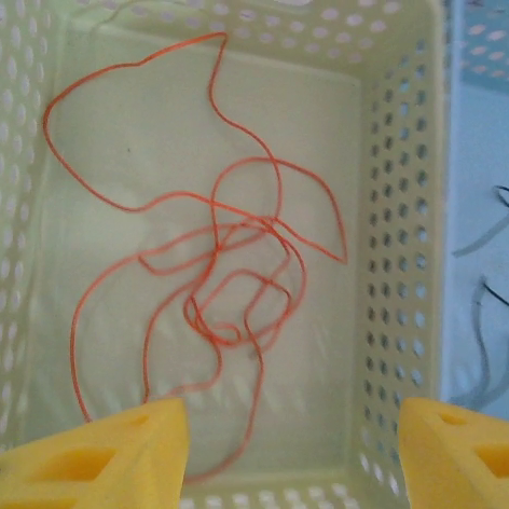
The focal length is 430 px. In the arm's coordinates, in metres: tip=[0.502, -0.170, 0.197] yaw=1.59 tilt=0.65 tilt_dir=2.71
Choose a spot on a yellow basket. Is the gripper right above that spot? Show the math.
Yellow basket: pixel (393, 217)
Going straight down, the gripper lands at: (202, 354)
Offset right in the picture ≈ 0.103 m
Offset up in the picture ≈ 0.078 m
Picture right, in the arm's axes = (cos(yaw), sin(yaw)) = (cos(1.59), sin(1.59)) = (-0.019, 1.000)
Picture up, in the arm's axes = (-sin(yaw), cos(yaw)) = (-1.000, -0.019)
Move = offset right × picture right + offset up × picture up = 0.103 × (-0.019, 1.000) + 0.078 × (-1.000, -0.019) = (-0.080, 0.102) m
Target = tip + move = (0.502, -0.170) + (-0.080, 0.102) = (0.422, -0.068) m
Distance to move = √((-0.080)² + 0.102²) = 0.130 m
Lined up (within 0.02 m)? 0.130 ≥ 0.02, so no
